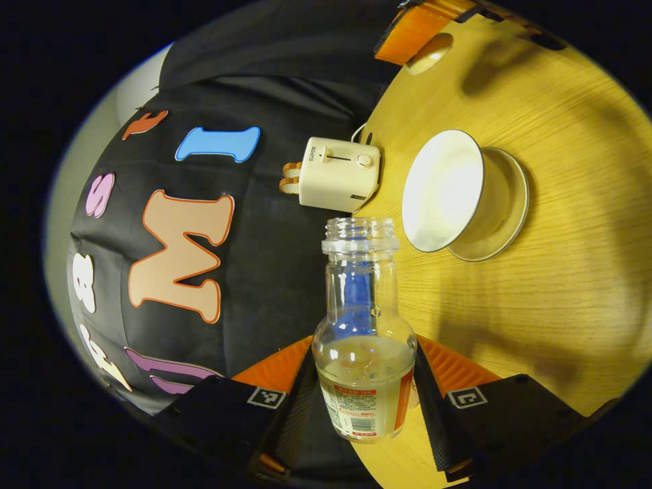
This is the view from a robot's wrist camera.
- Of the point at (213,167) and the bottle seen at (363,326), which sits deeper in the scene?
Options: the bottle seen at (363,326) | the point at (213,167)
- the point at (213,167)
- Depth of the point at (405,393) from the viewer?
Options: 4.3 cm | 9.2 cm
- 9.2 cm
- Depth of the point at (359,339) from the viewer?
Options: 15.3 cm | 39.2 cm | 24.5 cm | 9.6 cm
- 9.6 cm
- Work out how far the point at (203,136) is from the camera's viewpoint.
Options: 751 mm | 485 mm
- 485 mm
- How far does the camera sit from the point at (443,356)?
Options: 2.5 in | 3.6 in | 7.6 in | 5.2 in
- 3.6 in
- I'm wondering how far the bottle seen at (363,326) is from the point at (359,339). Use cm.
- 0.8 cm
